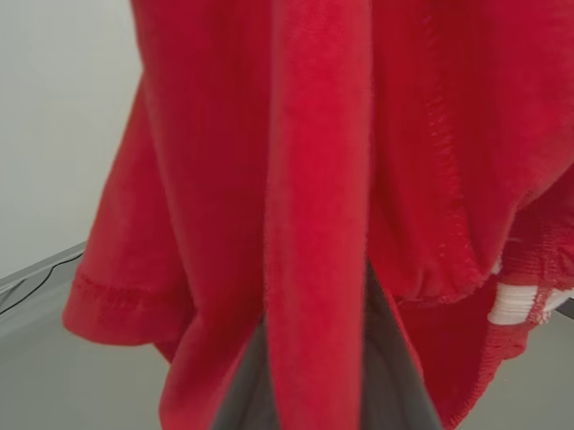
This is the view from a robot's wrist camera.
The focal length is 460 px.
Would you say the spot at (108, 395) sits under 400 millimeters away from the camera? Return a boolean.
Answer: False
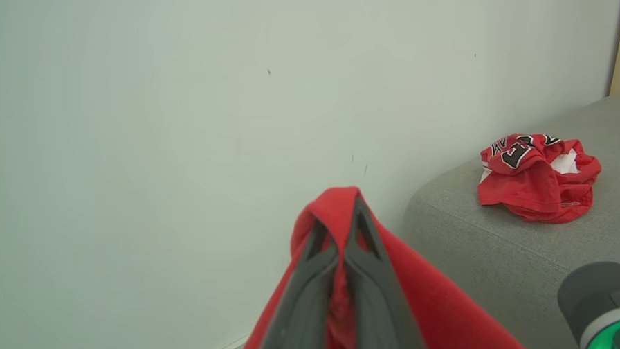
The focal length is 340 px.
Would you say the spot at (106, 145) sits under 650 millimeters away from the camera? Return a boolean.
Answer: True
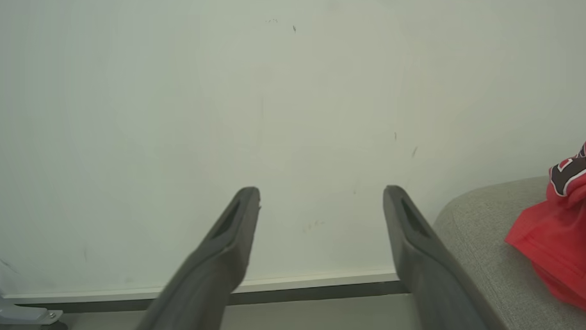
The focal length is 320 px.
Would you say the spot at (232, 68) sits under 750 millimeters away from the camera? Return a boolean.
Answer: True
